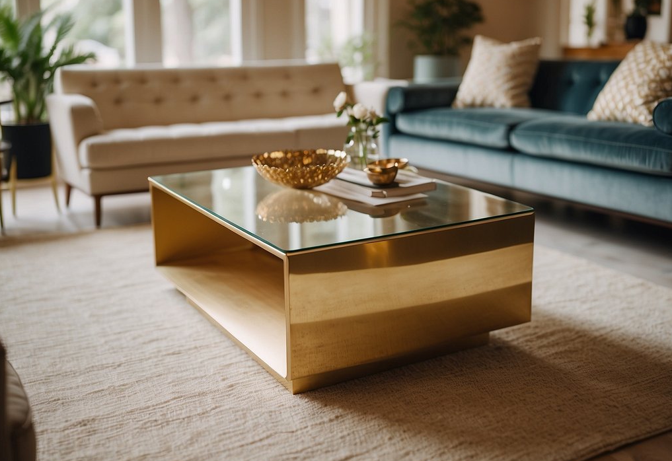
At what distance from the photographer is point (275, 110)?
4816 mm

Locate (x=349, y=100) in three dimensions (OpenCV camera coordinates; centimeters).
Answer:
(9, -88, 495)

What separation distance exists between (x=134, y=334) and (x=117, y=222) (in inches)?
64.5

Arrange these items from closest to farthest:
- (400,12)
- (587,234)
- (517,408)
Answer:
(517,408) → (587,234) → (400,12)

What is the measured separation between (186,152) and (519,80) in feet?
6.68

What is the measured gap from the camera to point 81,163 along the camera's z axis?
376 centimetres

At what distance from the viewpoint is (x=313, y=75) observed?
16.3ft

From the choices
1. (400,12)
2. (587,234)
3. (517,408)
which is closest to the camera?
(517,408)

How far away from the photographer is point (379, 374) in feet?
6.83

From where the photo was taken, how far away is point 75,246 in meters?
3.43

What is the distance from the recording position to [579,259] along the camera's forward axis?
3.13 meters

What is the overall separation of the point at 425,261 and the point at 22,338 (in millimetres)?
1303

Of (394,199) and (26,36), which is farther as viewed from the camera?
(26,36)

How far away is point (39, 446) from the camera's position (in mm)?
1712

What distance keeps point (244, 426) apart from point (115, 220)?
2.40 meters

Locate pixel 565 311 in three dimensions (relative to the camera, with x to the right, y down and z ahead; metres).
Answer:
(0.79, 0.28, 2.54)

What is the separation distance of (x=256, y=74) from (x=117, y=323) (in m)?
2.68

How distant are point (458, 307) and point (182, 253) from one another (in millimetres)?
1209

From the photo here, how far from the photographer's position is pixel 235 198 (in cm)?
254

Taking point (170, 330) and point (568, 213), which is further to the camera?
point (568, 213)

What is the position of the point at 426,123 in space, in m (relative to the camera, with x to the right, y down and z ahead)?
(0.53, -0.62, 4.30)

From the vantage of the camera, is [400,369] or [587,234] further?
[587,234]

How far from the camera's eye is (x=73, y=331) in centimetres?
241
